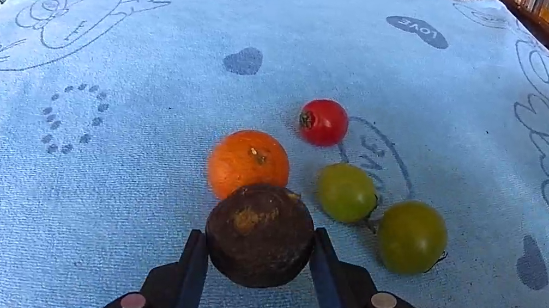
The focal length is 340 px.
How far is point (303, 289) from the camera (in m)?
0.141
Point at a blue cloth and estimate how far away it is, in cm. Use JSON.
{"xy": [42, 174], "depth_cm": 16.5}
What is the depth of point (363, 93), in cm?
23.9
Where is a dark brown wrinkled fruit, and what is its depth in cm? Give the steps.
Location: (260, 231)
Endpoints: (206, 235), (313, 235)
Size in the image = 313 − 206 = 107 px
Real size ≈ 3.8 cm
Depth = focal length × real size ÷ size in the image = 340 × 3.8 ÷ 107 = 12.1 cm
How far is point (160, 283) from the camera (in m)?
0.089
